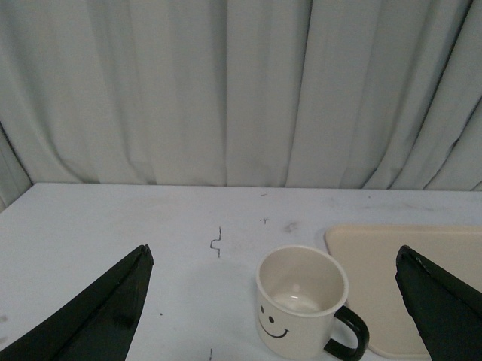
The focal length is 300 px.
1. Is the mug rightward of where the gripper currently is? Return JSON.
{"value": true}
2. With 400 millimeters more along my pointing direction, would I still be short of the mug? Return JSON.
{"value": false}
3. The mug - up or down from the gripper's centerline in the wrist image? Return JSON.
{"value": "down"}
